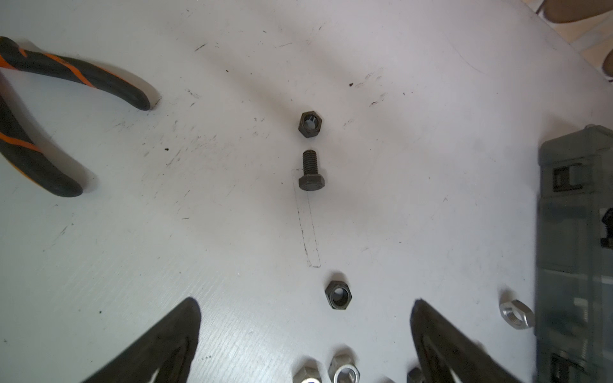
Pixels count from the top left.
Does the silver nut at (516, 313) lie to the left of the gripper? no
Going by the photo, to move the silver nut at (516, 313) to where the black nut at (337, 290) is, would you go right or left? left
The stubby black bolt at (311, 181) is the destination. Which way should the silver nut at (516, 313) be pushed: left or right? left
